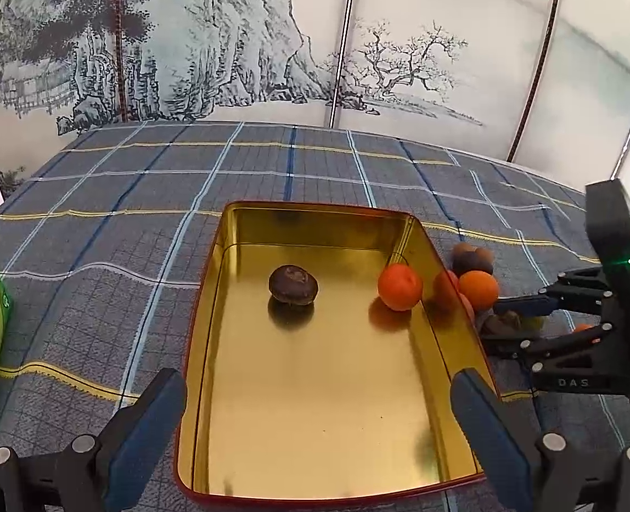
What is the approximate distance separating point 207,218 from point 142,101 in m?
0.519

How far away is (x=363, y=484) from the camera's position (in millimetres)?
165

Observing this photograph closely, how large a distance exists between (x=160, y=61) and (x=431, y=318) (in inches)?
28.74

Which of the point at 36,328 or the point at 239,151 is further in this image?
the point at 239,151

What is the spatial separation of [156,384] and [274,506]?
0.081 meters

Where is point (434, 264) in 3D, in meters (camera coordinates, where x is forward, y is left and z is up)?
(0.262, -0.096, -0.006)

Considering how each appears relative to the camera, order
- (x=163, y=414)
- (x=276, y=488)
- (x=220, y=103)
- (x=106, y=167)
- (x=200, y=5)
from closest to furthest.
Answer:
(x=163, y=414) < (x=276, y=488) < (x=106, y=167) < (x=200, y=5) < (x=220, y=103)

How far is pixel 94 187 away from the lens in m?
0.391

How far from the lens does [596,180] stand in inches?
32.34

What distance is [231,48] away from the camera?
2.014 ft

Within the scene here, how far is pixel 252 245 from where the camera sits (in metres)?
0.321

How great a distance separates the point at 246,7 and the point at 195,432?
29.07 inches

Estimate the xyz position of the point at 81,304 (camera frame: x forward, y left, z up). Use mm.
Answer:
(217, 183, -35)

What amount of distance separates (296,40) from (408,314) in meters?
0.633

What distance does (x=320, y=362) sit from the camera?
0.762ft

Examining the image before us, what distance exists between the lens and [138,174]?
425mm

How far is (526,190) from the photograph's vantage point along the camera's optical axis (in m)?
0.565

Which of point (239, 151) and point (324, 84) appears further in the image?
point (324, 84)

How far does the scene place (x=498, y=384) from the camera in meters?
0.224

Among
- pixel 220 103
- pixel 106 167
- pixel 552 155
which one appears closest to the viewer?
pixel 106 167

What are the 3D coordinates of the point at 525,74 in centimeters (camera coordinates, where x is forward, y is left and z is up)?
(64.3, -52.7, 47.1)

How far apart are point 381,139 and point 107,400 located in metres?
0.614

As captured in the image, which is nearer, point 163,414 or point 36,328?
point 163,414
